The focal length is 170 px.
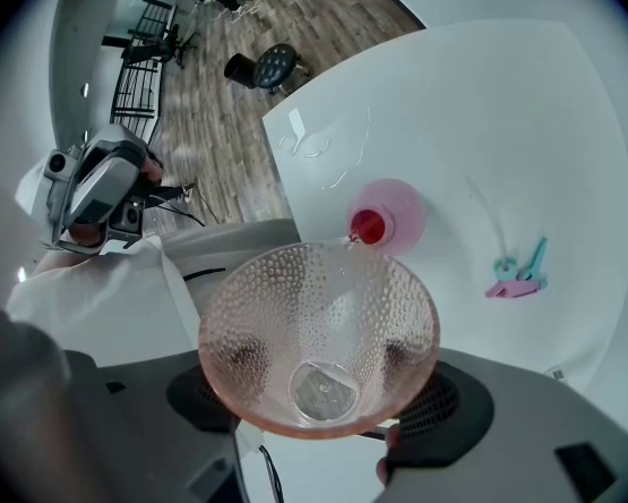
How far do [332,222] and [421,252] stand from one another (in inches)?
5.61

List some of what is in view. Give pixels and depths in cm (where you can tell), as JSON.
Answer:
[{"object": "dimpled clear cup", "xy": [317, 312]}, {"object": "pink container", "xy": [386, 218], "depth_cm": 9.2}]

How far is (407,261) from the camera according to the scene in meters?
0.23

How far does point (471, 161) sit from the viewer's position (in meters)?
0.15

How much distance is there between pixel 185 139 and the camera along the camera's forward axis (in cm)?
184.3

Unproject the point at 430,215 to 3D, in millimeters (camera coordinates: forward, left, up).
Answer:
(196, -153, 48)

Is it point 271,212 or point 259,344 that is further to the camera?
point 271,212

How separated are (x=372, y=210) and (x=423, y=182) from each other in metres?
0.16

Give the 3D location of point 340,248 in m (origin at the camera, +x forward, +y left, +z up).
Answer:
(0.100, -0.015, 0.002)

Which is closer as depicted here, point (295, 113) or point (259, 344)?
point (259, 344)

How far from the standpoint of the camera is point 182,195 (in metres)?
2.02

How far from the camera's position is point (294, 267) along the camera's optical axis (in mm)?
100

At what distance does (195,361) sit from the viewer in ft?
0.20

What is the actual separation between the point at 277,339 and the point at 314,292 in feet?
0.12

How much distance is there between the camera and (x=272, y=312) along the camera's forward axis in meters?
0.10

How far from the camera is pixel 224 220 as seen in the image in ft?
5.62

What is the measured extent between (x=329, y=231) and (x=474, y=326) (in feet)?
0.92

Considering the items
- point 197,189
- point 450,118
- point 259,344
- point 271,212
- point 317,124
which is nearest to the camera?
point 259,344
